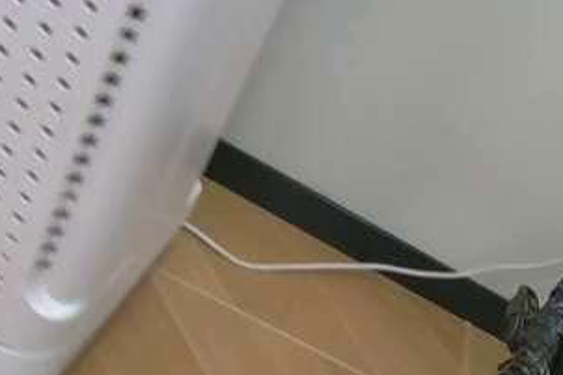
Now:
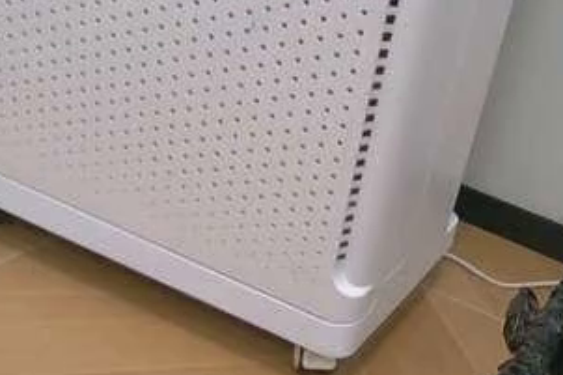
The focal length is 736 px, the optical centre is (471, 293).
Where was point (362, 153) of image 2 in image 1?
[92, 129]
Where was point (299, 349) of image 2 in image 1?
out of view
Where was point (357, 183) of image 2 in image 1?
[78, 169]
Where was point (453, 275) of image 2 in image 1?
[189, 251]
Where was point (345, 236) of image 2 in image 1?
[52, 238]
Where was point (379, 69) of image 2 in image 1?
[134, 13]
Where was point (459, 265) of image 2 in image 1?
[197, 239]
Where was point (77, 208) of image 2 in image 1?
out of view
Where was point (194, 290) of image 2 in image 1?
out of view
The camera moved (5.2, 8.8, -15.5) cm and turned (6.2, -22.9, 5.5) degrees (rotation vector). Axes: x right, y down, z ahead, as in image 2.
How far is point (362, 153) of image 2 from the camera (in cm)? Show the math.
Match in image 1: (92, 129)
Lens distortion: small
Without the rotation = (92, 129) rotated by (-6.2, 22.9, -5.5) degrees = (410, 244)
Disparity in y = 244 − 153 = 91 px
Pixels from centre = 244 − 293 = -49 px
Depth = (focal length × move down − pixels from centre × move ahead) / disparity = (736 × 8.8 − (-49) × (-15.5)) / 91 = (6476.8 − 759.5) / 91 = 5717.3 / 91 = 62.8 cm
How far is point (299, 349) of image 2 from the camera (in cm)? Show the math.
Match in image 1: out of view, so can't triangulate
Depth ≈ 77.3 cm
